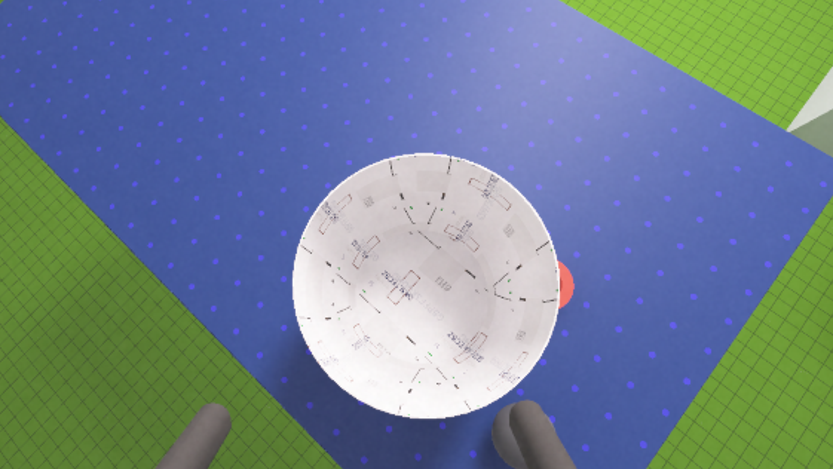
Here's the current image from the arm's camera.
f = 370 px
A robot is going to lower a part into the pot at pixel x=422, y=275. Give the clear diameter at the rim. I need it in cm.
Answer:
approximately 18 cm
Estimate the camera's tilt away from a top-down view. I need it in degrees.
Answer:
approximately 15°
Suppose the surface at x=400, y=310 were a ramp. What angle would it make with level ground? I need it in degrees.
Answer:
approximately 0°
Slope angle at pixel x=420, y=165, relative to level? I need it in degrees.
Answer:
approximately 89°
